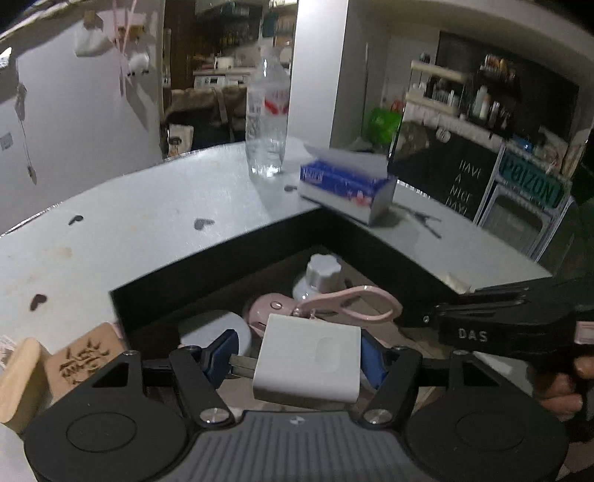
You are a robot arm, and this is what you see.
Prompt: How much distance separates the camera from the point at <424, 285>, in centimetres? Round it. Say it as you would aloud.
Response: Twenty centimetres

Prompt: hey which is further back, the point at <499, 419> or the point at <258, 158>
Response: The point at <258, 158>

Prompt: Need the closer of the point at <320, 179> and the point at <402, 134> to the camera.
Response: The point at <320, 179>

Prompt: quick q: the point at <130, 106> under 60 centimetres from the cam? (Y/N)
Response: N

